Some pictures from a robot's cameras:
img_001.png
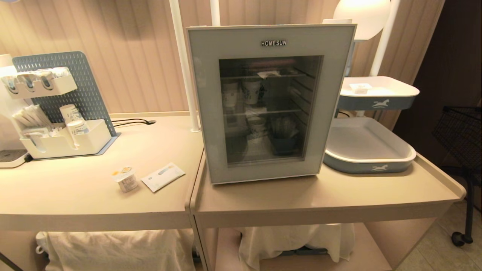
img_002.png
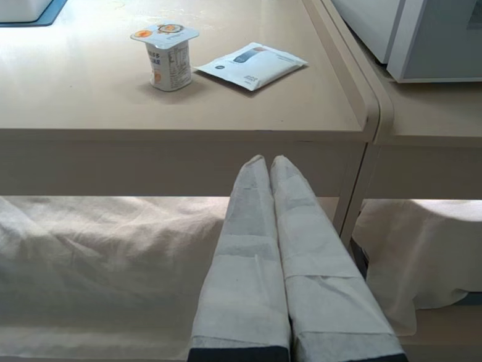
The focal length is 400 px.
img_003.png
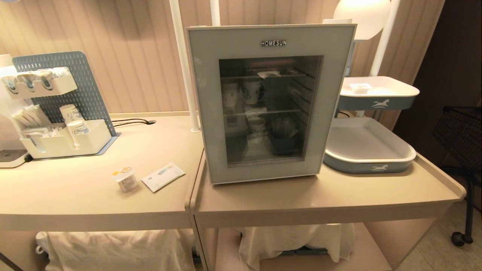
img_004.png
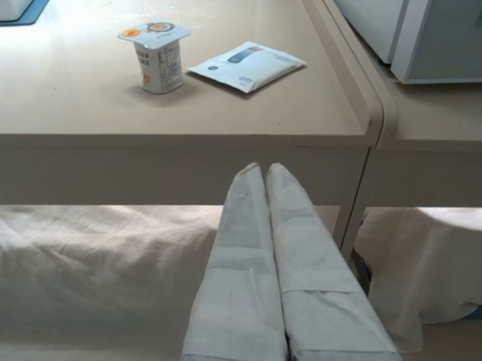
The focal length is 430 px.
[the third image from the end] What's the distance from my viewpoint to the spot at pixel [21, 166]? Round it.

18 inches.

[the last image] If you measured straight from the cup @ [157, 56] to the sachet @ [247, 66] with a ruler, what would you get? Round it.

5 inches.

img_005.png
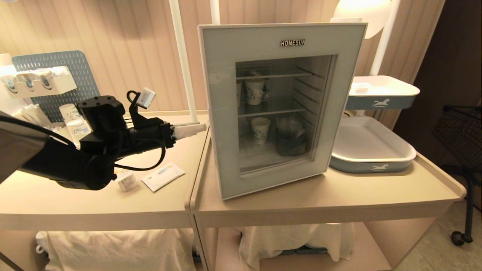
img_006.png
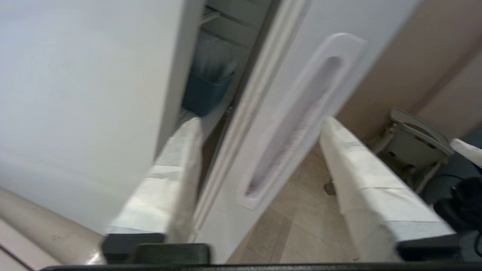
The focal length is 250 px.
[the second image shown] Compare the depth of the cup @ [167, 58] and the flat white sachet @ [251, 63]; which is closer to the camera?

The cup.

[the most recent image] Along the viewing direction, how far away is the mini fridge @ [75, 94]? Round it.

7 inches.

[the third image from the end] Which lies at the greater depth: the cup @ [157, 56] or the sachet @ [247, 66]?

The sachet.

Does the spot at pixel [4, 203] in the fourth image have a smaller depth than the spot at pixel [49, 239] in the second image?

Yes.

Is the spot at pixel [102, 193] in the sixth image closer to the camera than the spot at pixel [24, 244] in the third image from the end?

Yes.

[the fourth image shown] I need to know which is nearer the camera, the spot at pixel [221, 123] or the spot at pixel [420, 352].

The spot at pixel [221, 123].

